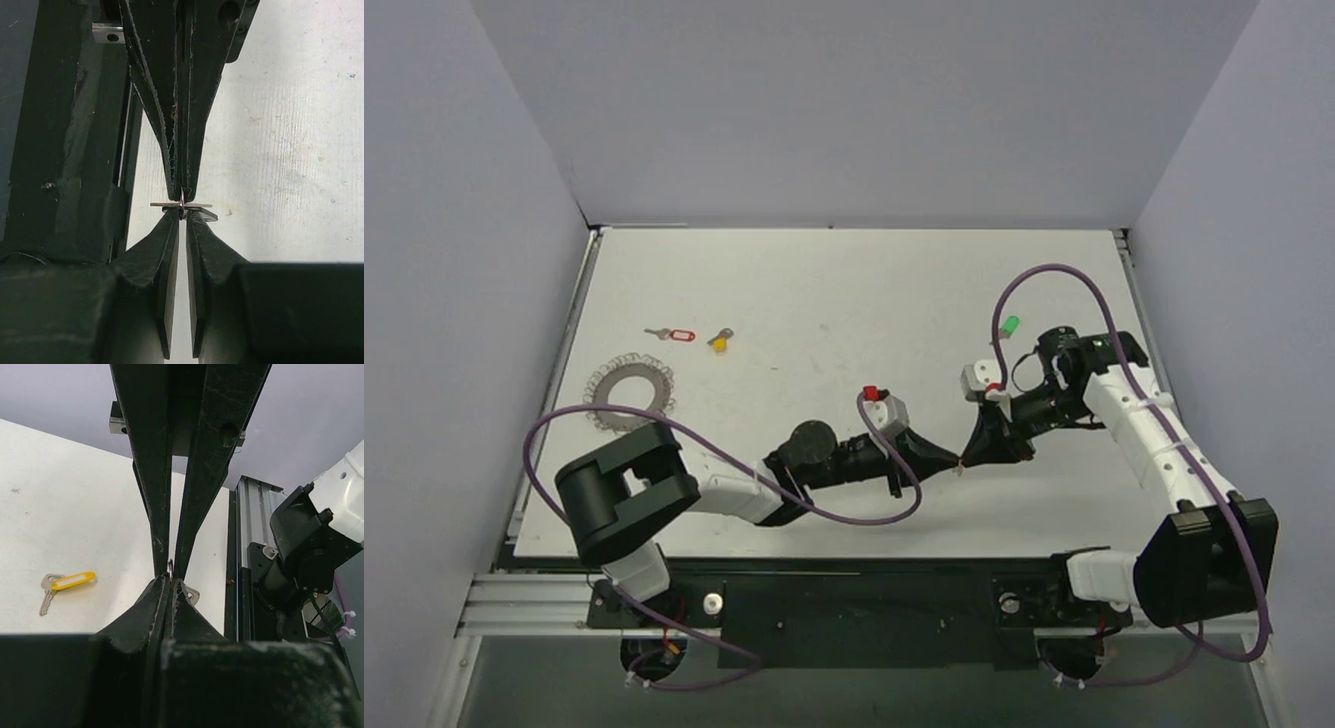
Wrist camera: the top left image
<question>From the camera, how far is point <212, 322>, in millimeters? Number only.</question>
<answer>57</answer>
<question>Please report the distance between the lens and point <312, 68>. Answer in millimeters. Number only.</question>
<answer>311</answer>
<question>What's the range from the camera to point <261, 237>, in millimeters? Number only.</question>
<answer>298</answer>
<question>Work out whether point <184, 283> or point <105, 91> is the more distant one.</question>
<answer>point <105, 91></answer>
<question>What's the depth to point <99, 139>, in millimeters? Number only.</question>
<answer>348</answer>
<question>What is the distance between the camera and point <297, 48>, in millimeters? Number only.</question>
<answer>317</answer>
